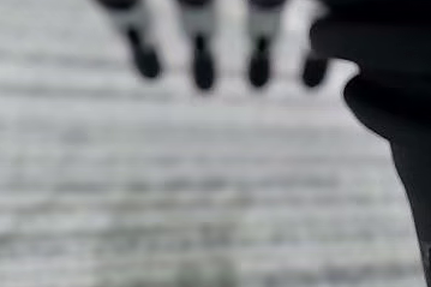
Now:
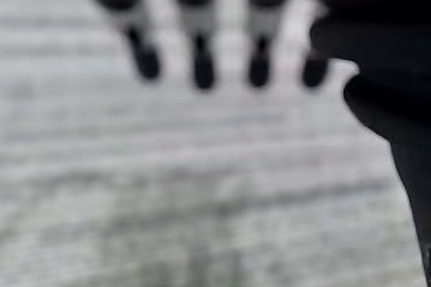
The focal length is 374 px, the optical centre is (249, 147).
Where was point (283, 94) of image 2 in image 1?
[336, 155]
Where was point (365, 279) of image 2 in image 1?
out of view
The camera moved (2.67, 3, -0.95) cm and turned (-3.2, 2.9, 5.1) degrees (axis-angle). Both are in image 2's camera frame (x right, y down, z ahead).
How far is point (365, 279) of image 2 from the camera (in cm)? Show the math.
In image 1: out of view, so can't triangulate
Depth ~ 25.5 cm
